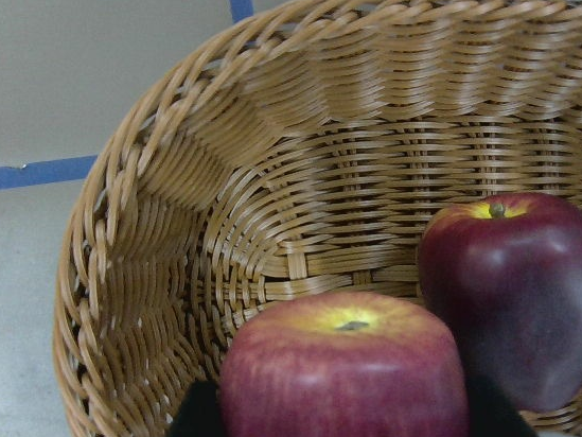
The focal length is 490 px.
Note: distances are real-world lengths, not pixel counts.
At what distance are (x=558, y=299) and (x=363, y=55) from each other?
0.385 feet

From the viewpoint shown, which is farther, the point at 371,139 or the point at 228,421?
the point at 371,139

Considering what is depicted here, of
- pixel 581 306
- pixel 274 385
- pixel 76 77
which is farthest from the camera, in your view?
pixel 76 77

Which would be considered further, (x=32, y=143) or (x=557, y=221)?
(x=32, y=143)

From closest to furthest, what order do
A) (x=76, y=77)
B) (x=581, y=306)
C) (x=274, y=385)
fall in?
1. (x=274, y=385)
2. (x=581, y=306)
3. (x=76, y=77)

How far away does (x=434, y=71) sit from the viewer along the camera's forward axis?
0.204 meters

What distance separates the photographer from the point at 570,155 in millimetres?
247

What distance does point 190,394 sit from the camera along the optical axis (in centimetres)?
14.1

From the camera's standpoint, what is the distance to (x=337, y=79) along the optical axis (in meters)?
0.197

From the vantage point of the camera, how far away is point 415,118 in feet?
0.768

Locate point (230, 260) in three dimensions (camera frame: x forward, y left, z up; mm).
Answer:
(230, 28, -20)

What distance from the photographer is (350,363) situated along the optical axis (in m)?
0.130

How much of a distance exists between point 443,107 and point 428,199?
44 millimetres

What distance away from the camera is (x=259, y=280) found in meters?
0.233

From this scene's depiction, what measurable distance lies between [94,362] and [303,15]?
13.9 centimetres

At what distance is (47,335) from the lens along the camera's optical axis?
23.3 cm

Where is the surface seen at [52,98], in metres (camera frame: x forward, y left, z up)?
(0.221, 0.106, 0.054)

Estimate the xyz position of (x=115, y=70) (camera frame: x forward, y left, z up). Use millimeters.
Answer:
(223, 79, 66)

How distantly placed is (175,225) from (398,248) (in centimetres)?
10.5

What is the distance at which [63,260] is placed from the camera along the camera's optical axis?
165mm

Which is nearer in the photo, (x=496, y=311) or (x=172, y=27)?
(x=496, y=311)

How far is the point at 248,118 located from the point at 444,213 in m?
0.094

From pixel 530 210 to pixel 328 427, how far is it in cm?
12.5
